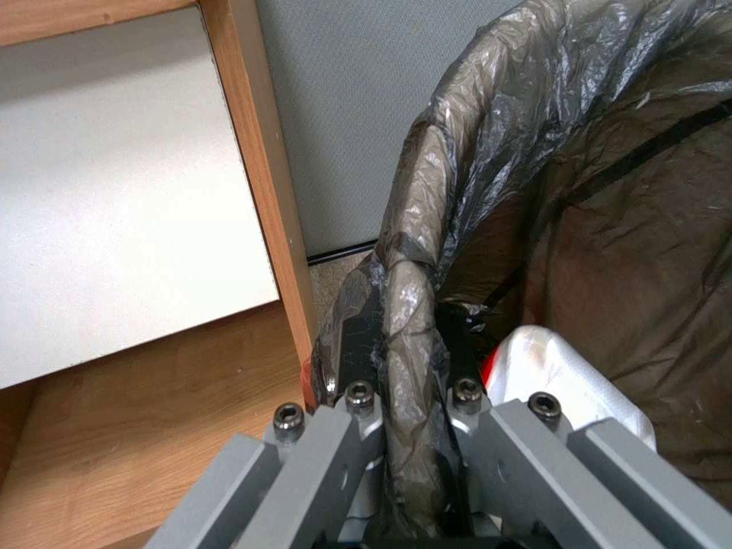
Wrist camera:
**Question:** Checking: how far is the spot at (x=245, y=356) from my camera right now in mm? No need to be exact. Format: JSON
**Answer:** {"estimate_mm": 490}

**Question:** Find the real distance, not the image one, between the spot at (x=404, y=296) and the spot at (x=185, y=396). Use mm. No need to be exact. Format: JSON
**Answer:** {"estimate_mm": 440}

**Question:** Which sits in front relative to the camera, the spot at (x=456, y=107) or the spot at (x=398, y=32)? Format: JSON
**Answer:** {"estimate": "spot at (x=456, y=107)"}

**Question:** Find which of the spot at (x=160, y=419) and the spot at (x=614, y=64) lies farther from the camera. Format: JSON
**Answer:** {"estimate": "spot at (x=160, y=419)"}

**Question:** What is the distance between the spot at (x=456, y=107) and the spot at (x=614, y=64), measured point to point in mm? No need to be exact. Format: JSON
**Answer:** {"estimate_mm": 71}

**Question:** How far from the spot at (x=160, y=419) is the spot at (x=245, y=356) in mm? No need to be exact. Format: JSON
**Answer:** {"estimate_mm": 112}

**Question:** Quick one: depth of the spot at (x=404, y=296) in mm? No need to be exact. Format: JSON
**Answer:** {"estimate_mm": 109}

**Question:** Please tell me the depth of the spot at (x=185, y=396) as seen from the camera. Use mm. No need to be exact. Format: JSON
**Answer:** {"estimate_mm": 464}

